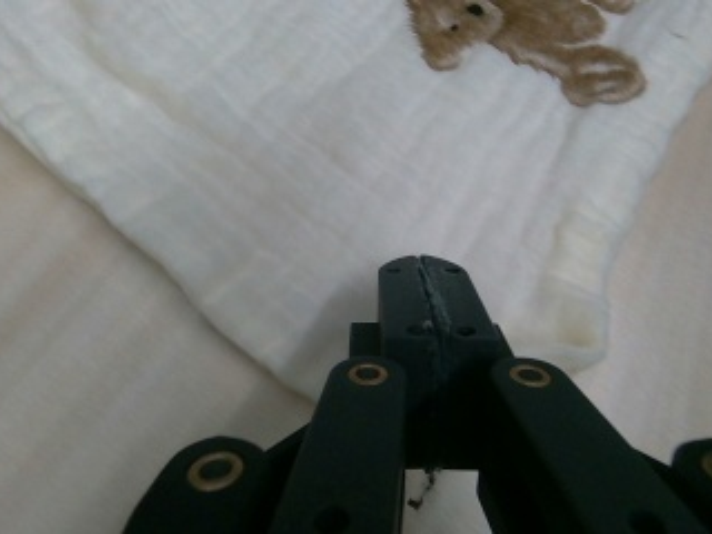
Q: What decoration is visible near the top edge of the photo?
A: A brown, furry animal resembling a teddy bear is visible there.
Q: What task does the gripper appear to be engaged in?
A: The gripper appears to be positioned to handle or fold a white cloth.
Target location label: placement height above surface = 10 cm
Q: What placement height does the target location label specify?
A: 10 cm
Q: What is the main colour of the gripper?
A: Black
Q: How far is the spot at pixel (245, 330) located from the spot at pixel (328, 167)? Report lengths in mm.
A: Close to 47 mm.
Q: Measure how far the spot at pixel (56, 372) and the cloth at pixel (294, 167) are from each other. Report lengths in mm.
A: They're about 72 mm apart.
